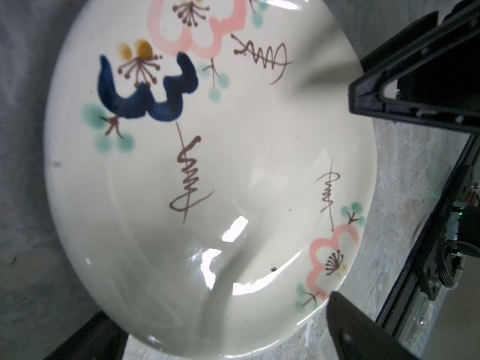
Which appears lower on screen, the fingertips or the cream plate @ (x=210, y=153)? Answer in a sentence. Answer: In the camera image, the fingertips appear lower than the cream plate @ (x=210, y=153).
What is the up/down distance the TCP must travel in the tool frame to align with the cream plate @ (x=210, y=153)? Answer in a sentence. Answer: Viewed through the wrist-mounted camera, the cream plate @ (x=210, y=153) is displaced vertically from the gripper's boresight by 2.1 inches up.
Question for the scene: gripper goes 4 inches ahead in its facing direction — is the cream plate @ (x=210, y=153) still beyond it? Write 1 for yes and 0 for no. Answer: 0
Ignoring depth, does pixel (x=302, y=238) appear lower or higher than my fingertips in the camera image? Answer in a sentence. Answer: In the camera image, pixel (x=302, y=238) appears higher than the fingertips.
